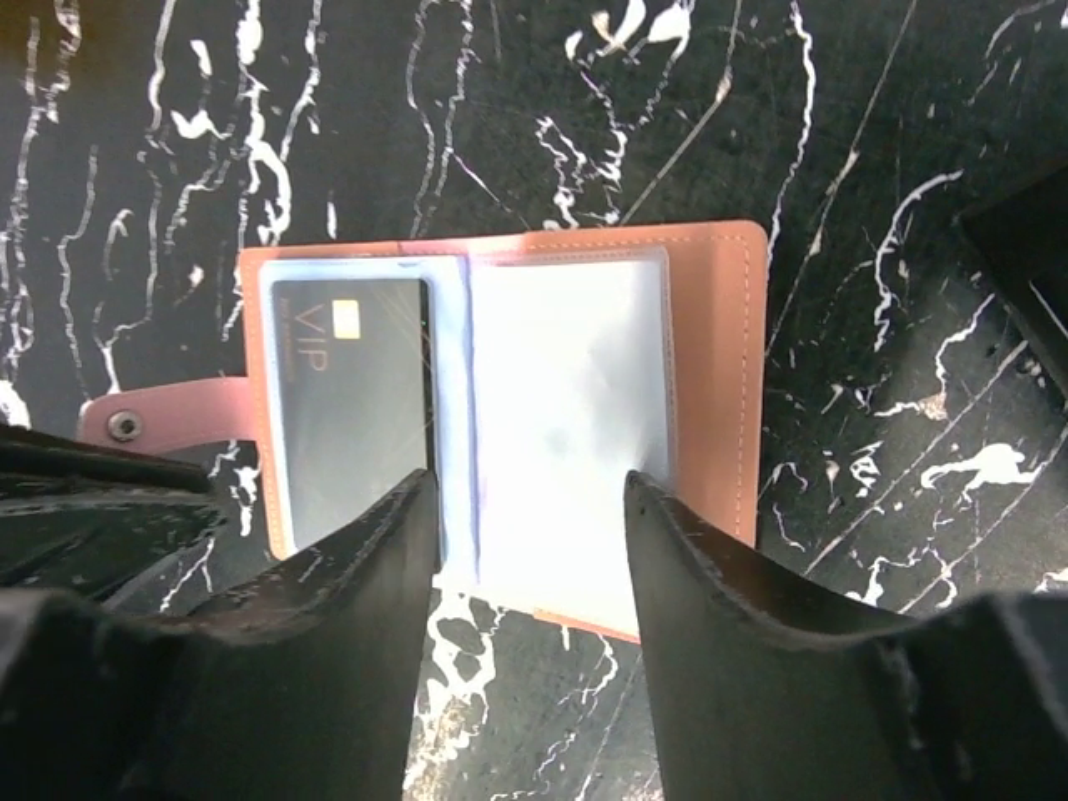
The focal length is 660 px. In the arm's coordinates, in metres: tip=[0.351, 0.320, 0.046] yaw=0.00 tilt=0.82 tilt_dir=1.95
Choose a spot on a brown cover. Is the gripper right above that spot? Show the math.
Brown cover: pixel (718, 259)
Where the gripper would land: (563, 474)
Error right in the image ≈ 0.037 m
Error up in the image ≈ 0.052 m
Image right, in the arm's axes = (cos(yaw), sin(yaw)) = (cos(0.00), sin(0.00)) = (1.000, 0.000)
Image up, in the arm's axes = (-sin(yaw), cos(yaw)) = (0.000, 1.000)
Move = error right × image right + error up × image up = 0.037 × (1.000, 0.000) + 0.052 × (0.000, 1.000) = (0.037, 0.052) m
Target = tip + move = (0.351, 0.320) + (0.037, 0.052) = (0.388, 0.372) m
Length of the move = √(0.037² + 0.052²) = 0.064 m
Lined up (within 0.02 m)? 0.064 ≥ 0.02, so no
